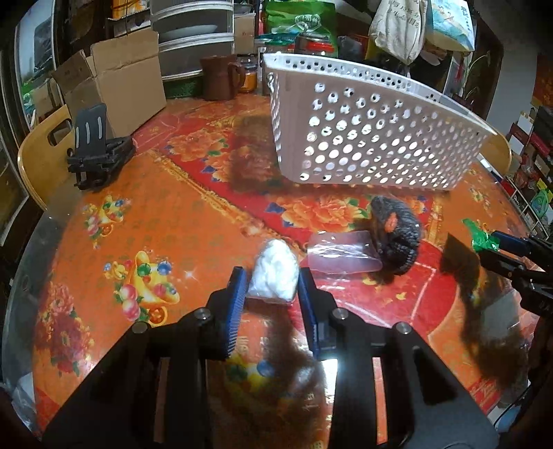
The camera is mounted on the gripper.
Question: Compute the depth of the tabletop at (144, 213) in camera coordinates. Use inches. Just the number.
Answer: 7.8

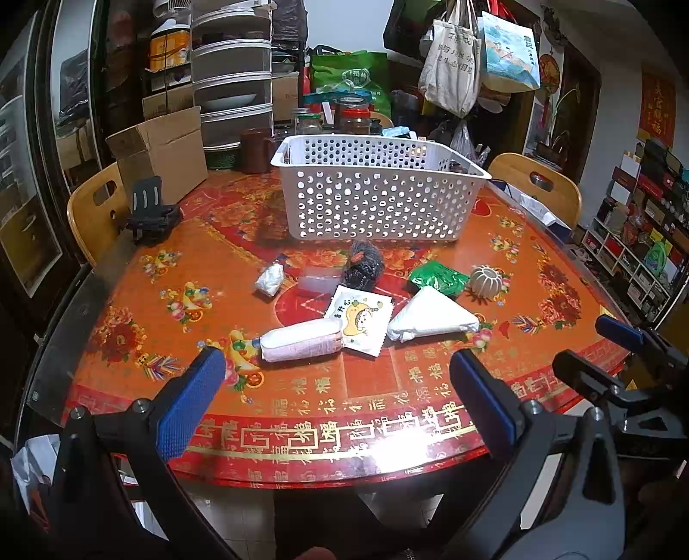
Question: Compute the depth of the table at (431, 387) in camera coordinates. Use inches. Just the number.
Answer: 8.7

